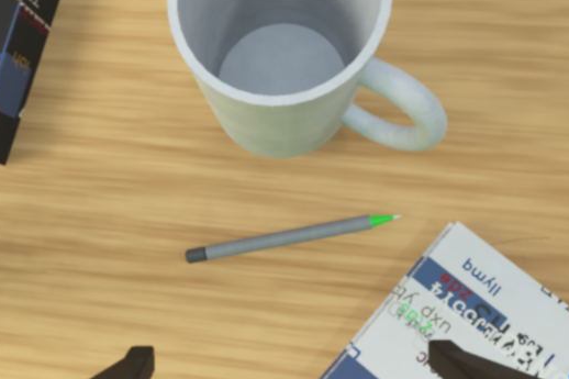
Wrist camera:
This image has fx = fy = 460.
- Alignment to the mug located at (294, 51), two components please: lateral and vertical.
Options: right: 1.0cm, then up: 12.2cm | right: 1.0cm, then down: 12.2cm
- right: 1.0cm, then up: 12.2cm
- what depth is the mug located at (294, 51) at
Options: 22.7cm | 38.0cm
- 22.7cm
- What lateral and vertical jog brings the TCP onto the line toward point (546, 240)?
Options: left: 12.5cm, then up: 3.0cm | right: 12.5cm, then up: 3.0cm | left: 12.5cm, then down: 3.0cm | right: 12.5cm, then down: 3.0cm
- right: 12.5cm, then up: 3.0cm
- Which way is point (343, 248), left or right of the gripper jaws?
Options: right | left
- right
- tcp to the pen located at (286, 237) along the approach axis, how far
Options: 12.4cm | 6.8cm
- 6.8cm
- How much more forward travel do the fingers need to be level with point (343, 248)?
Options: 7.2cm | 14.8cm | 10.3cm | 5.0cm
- 7.2cm
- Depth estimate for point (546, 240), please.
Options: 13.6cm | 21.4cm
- 21.4cm
